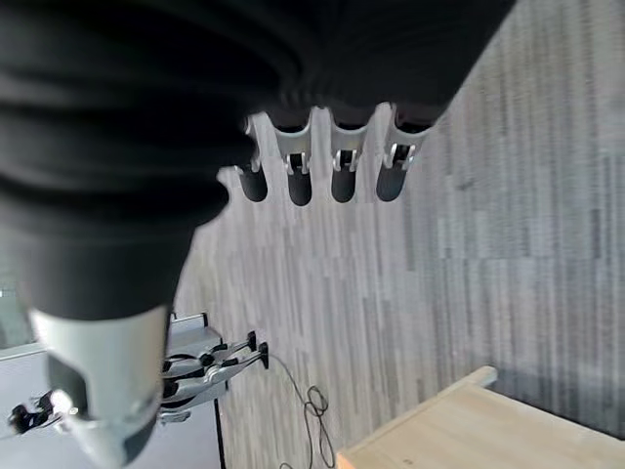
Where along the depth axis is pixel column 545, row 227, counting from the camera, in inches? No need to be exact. around 24 in
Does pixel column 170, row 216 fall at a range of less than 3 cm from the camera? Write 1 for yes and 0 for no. 0
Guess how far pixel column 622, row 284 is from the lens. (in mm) around 509 mm
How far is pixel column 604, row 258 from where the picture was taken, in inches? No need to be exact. around 21 in
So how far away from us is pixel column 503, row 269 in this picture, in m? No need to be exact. around 0.67 m
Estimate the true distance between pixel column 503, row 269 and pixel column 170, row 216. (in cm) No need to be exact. around 77 cm
